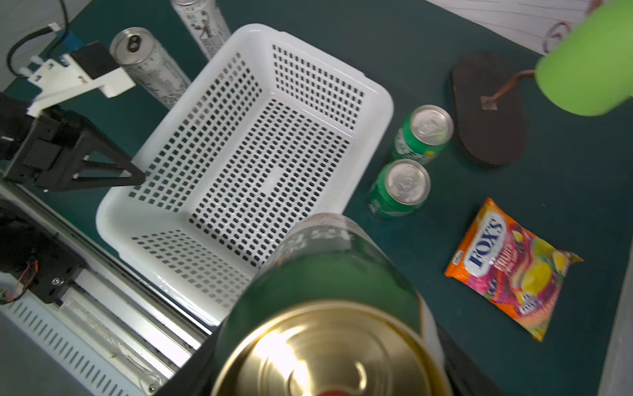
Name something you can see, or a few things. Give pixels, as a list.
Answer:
- gold-topped can (329, 311)

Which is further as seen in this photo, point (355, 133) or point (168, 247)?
point (355, 133)

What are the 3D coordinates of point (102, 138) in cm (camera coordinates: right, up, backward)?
(-23.1, 6.0, -24.9)

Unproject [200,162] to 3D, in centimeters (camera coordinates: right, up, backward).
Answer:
(-18.9, 5.5, -37.5)

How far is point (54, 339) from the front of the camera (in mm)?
354

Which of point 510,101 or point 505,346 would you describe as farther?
point 510,101

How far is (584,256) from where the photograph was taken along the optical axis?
363 millimetres

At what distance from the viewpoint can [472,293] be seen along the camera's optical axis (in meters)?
0.355

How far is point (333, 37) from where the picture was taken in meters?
0.472

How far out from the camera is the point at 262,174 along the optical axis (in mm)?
404

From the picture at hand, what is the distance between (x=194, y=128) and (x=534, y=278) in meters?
0.548

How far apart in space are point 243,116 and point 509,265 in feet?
1.588

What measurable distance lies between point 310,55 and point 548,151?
18.10 inches

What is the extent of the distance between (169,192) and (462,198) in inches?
19.23

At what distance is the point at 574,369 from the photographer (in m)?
0.328

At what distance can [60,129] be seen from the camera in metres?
0.230

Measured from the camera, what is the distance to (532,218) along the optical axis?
1.244ft

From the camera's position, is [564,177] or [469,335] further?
[564,177]
